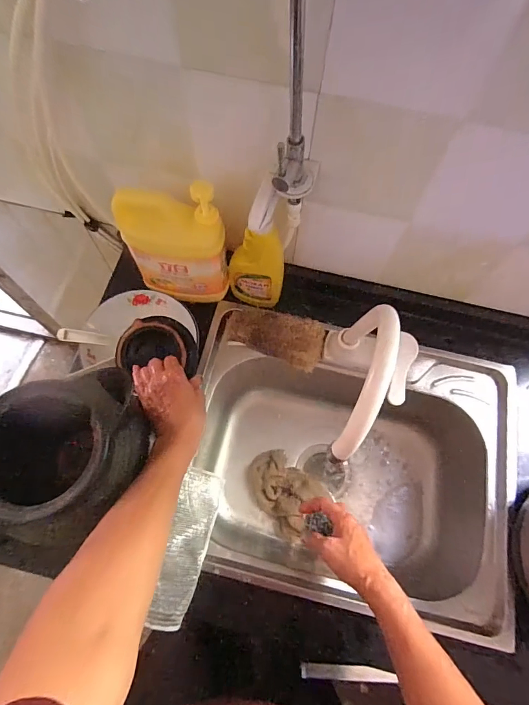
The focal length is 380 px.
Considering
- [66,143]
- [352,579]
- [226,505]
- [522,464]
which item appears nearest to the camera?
[352,579]

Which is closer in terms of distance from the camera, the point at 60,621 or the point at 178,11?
the point at 60,621

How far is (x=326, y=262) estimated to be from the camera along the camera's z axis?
0.646m

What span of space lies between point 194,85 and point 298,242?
0.270 metres

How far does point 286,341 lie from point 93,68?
41.7cm

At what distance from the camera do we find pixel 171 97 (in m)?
0.442

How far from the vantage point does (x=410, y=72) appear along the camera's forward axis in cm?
45.3

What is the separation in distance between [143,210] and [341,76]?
300mm

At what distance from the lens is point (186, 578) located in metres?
0.517

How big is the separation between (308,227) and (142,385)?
1.157 feet

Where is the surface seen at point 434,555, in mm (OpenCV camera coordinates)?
(312, 374, 704)

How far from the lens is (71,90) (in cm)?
44.6

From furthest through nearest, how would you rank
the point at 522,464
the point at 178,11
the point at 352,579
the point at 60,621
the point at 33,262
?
1. the point at 33,262
2. the point at 522,464
3. the point at 352,579
4. the point at 178,11
5. the point at 60,621

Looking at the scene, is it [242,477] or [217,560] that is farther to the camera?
[242,477]

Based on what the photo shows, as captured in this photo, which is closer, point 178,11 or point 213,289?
point 178,11

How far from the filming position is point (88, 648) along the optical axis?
0.922ft

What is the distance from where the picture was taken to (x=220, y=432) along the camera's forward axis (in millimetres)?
749

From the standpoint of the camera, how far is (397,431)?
792 mm

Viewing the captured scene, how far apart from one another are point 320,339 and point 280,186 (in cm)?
27.4

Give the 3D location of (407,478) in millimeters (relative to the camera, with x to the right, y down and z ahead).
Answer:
(288, 253, 770)

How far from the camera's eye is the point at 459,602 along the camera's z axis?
1.850 ft

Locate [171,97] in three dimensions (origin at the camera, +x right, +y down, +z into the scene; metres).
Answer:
(-0.108, -0.294, 0.441)

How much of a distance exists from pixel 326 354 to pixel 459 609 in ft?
1.381
